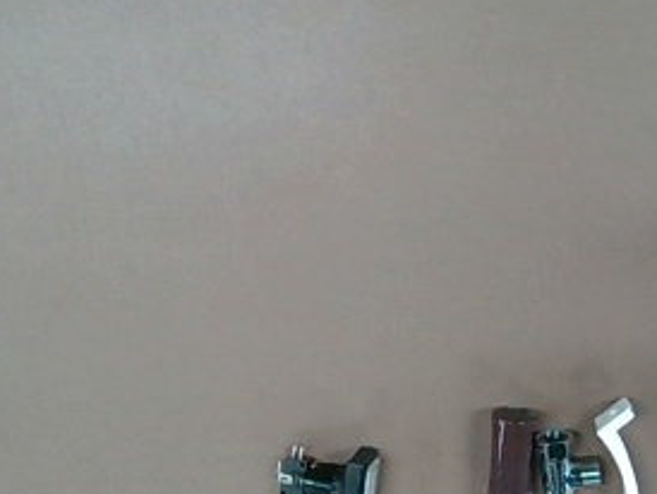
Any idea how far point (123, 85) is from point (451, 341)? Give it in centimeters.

26.3 centimeters

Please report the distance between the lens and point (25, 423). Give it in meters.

0.645 meters

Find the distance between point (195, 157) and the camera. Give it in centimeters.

60.3 centimeters

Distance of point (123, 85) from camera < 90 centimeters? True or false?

true

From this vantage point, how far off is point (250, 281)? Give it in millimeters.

609 millimeters

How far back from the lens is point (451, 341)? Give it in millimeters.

595 millimeters

